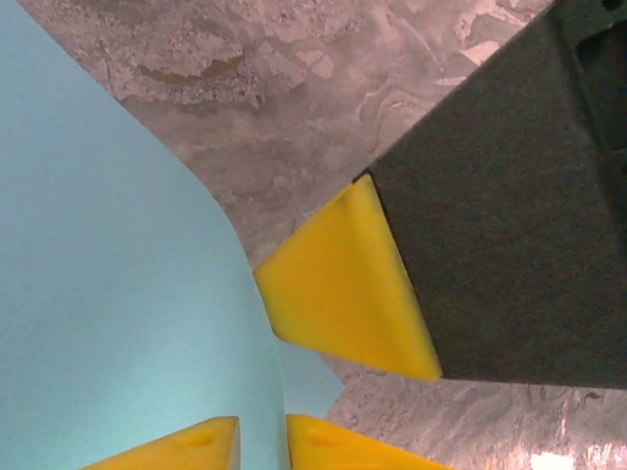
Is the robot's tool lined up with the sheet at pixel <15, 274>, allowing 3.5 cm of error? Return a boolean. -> false
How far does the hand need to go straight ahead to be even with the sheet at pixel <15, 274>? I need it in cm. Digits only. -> 4.4
